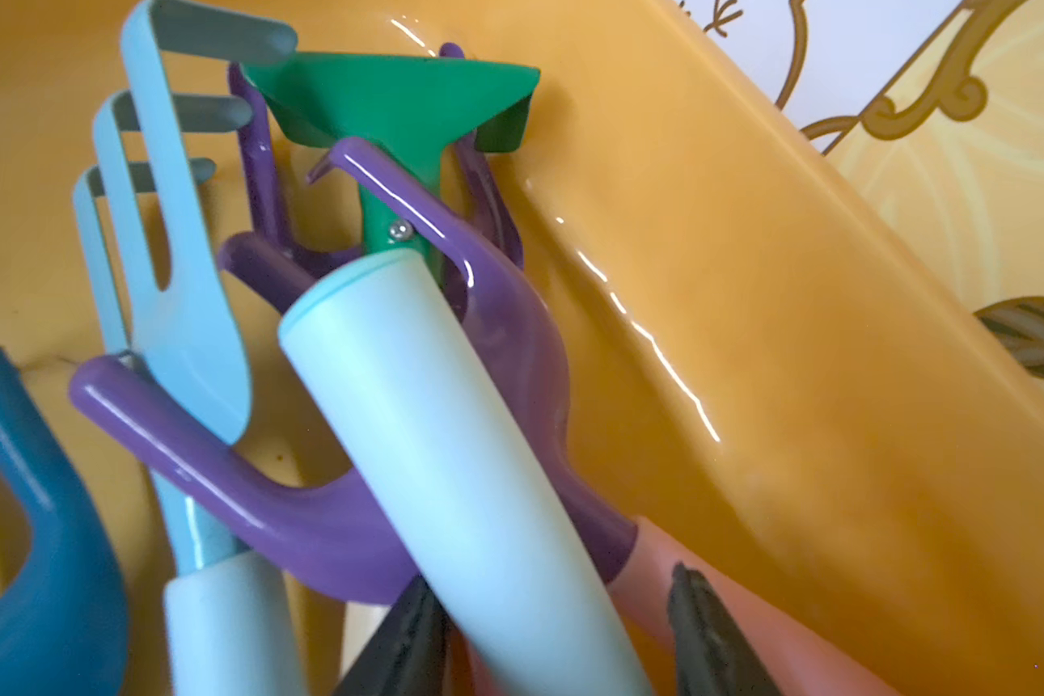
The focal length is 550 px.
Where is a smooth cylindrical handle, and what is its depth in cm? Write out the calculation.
Position in the image: (375, 342)
Edge pixels: (419, 567), (553, 490)
Span in the image = sqrt((553 - 419)^2 + (567 - 490)^2) = 155 px
Physical span: about 2.2 cm
Distance from the camera = focal length * physical span / span in the image = 550 * 2.2 / 155 = 7.8 cm
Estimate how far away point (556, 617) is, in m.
0.08
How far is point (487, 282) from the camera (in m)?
0.11
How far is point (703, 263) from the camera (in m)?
0.16
